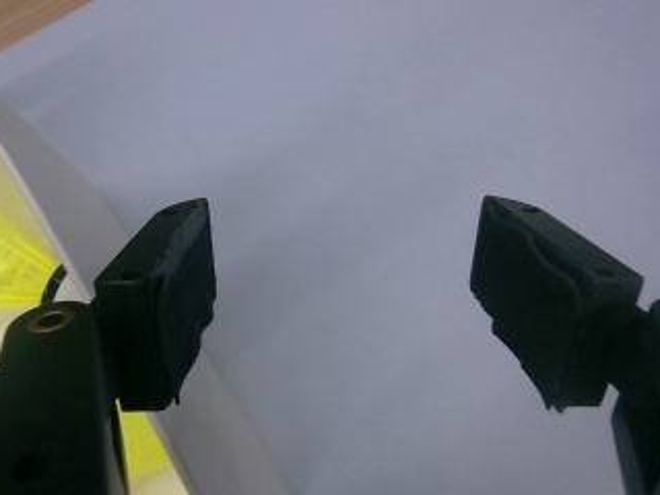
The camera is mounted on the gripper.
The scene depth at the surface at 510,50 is 31.4 cm.
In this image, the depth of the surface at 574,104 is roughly 30.6 cm.
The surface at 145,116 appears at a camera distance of 28.2 cm.
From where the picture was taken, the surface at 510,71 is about 30.9 cm away.
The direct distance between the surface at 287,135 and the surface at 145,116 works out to 9.2 cm.
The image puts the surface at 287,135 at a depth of 28.5 cm.
